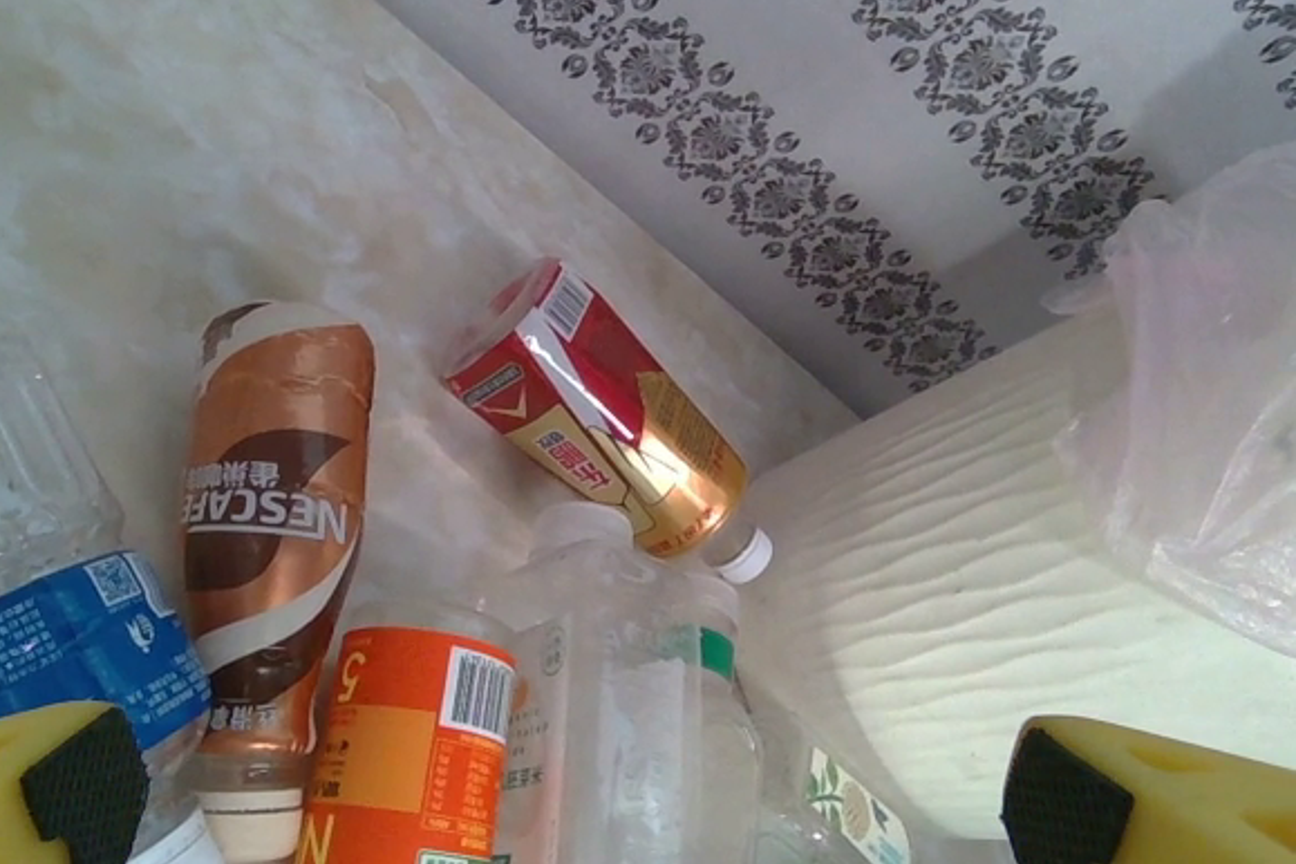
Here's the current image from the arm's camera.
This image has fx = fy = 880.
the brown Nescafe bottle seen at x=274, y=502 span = 162mm.
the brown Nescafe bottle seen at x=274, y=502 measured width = 46mm.
